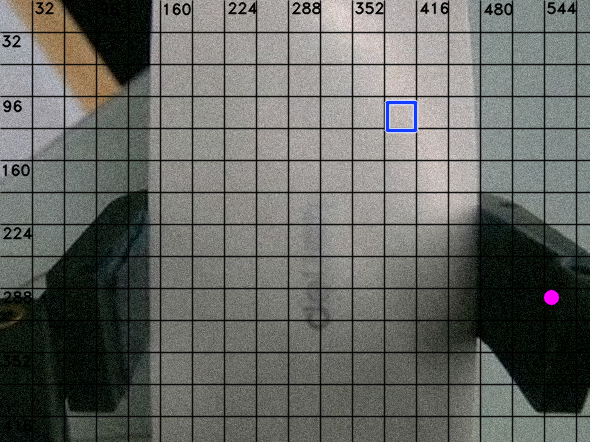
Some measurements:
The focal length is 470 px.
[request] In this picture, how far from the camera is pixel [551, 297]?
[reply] approximately 7.4 cm
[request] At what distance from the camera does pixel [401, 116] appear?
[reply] approximately 8.9 cm
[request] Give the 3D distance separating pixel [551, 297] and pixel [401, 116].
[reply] approximately 3.9 cm
